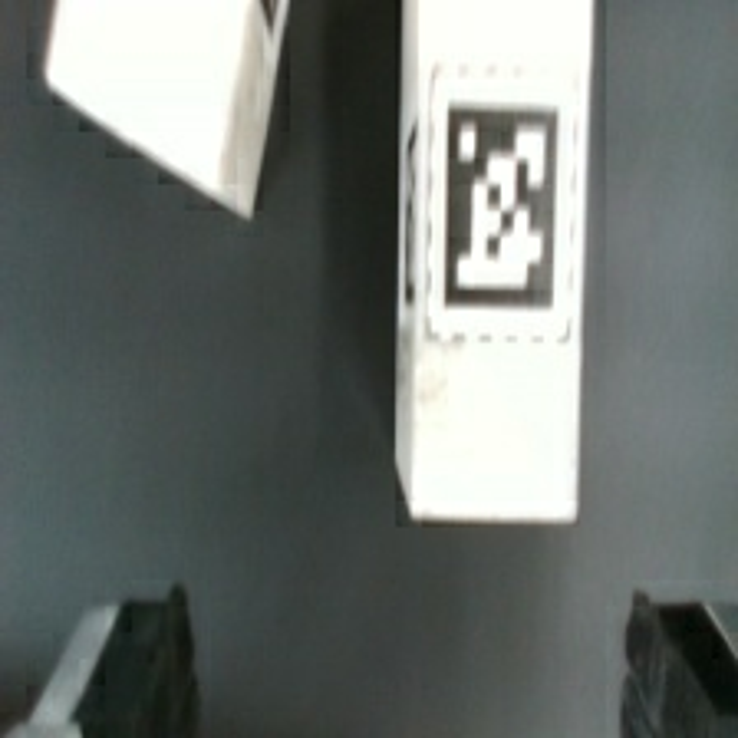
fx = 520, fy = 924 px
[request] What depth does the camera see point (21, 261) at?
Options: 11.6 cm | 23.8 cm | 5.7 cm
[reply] 11.6 cm
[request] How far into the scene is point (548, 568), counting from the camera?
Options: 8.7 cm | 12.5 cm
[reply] 12.5 cm
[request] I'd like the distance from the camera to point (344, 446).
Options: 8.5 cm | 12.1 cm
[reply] 12.1 cm
